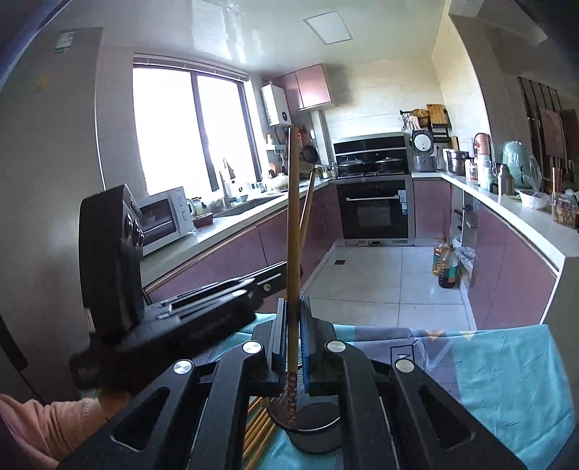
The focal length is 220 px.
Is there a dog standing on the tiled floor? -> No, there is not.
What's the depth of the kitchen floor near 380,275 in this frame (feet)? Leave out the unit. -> 5.8
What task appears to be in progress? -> Handling a wooden stick at a dark mesh holder.
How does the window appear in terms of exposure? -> Overexposed and bright white.
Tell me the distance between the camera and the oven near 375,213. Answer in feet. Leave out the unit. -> 7.1
